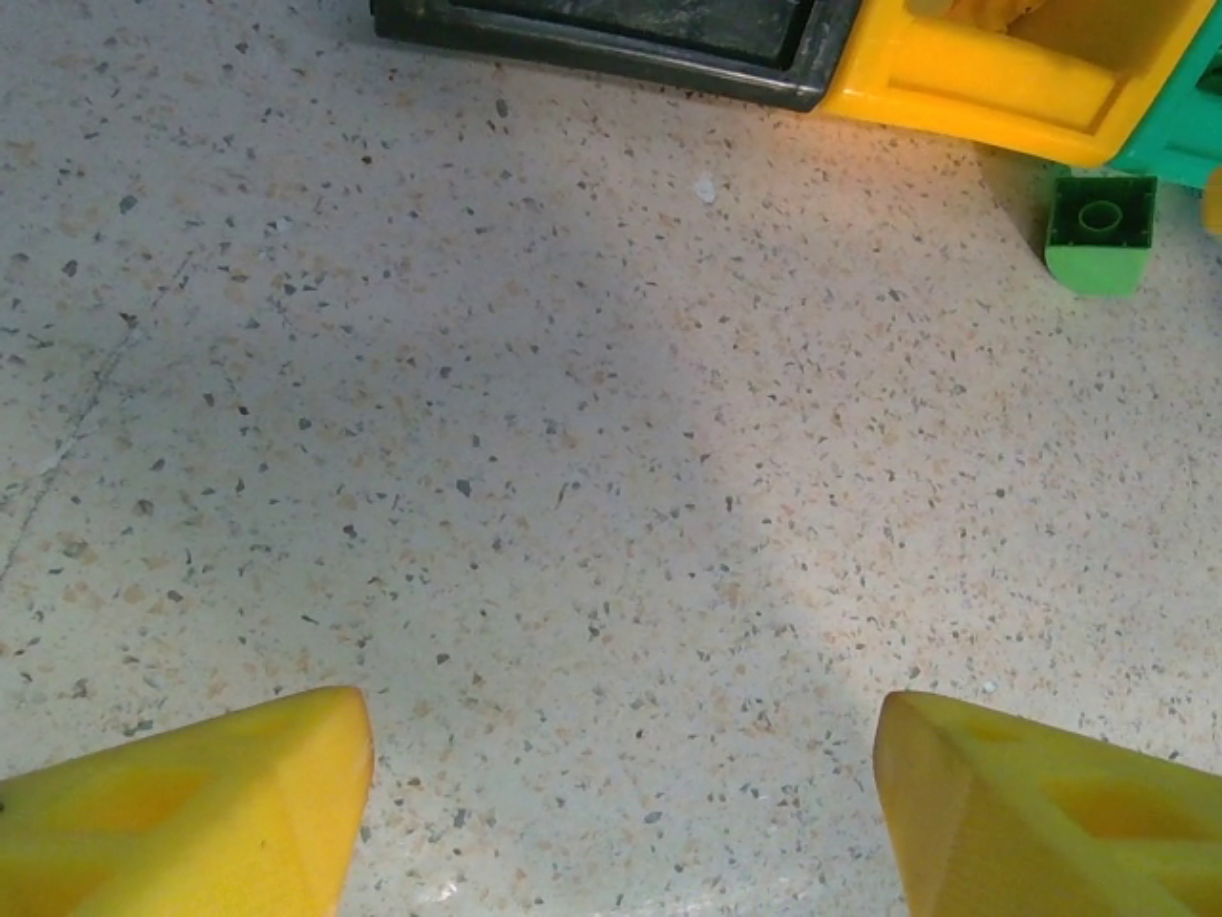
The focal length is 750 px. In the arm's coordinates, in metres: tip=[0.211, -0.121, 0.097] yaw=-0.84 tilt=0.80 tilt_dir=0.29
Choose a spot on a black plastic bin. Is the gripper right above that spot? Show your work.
Black plastic bin: pixel (770, 52)
Going straight down, the gripper lands at: (470, 684)
Offset right in the picture ≈ 0.063 m
Offset up in the picture ≈ 0.161 m
Picture right, in the arm's axes = (cos(yaw), sin(yaw)) = (cos(-0.84), sin(-0.84)) = (0.667, -0.745)
Picture up, in the arm's axes = (-sin(yaw), cos(yaw)) = (0.745, 0.667)
Move = offset right · picture right + offset up · picture up = 0.063 · (0.667, -0.745) + 0.161 · (0.745, 0.667) = (0.162, 0.060) m
New position = tip + move = (0.211, -0.121) + (0.162, 0.060) = (0.373, -0.061) m
Distance to move = √(0.162² + 0.060²) = 0.173 m
Lined up (within 0.02 m)? 0.173 ≥ 0.02, so no
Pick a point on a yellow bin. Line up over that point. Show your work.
Yellow bin: pixel (1054, 77)
Going straight down, the gripper lands at: (470, 684)
Offset right in the picture ≈ 0.162 m
Offset up in the picture ≈ 0.180 m
Picture right, in the arm's axes = (cos(yaw), sin(yaw)) = (cos(-0.84), sin(-0.84)) = (0.667, -0.745)
Picture up, in the arm's axes = (-sin(yaw), cos(yaw)) = (0.745, 0.667)
Move = offset right · picture right + offset up · picture up = 0.162 · (0.667, -0.745) + 0.180 · (0.745, 0.667) = (0.242, -0.001) m
New position = tip + move = (0.211, -0.121) + (0.242, -0.001) = (0.453, -0.122) m
Distance to move = √(0.242² + (-0.001)²) = 0.242 m
Lined up to begin with (within 0.02 m)? 0.242 ≥ 0.02, so no
